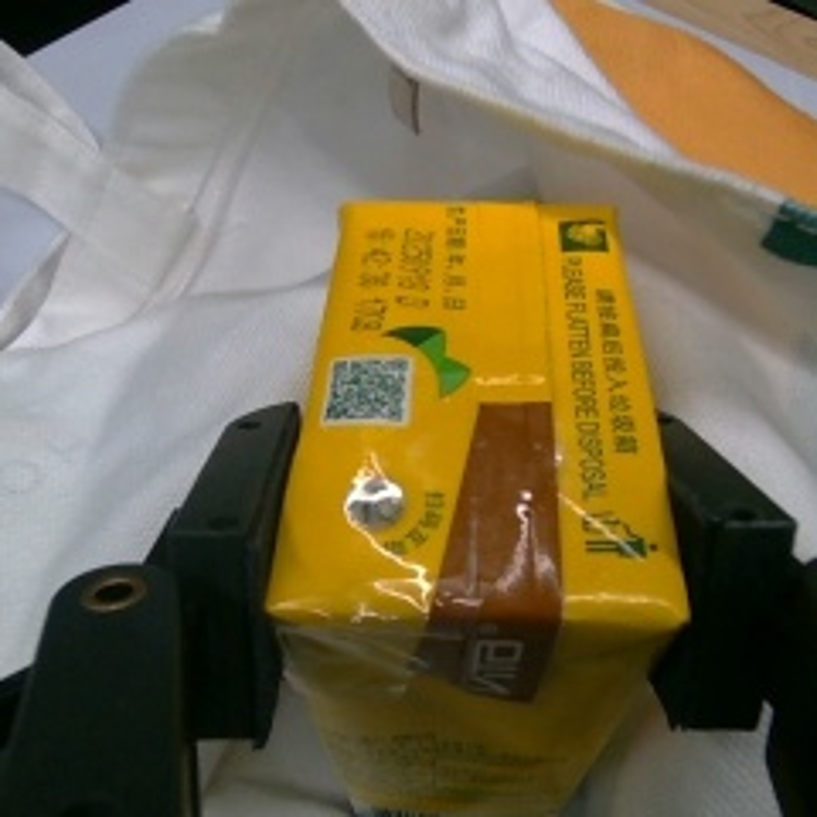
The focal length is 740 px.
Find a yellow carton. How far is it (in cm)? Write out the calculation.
Position in the image: (481, 604)
Edges: (287, 508), (665, 508)
Span in pixels = 665 - 287 = 378 px
Actual span ≈ 3.9 cm
Depth = focal length · actual span / span in pixels = 740 · 3.9 / 378 = 7.6 cm
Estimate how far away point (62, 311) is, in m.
0.20
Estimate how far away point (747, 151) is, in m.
0.15
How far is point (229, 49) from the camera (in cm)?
15.3
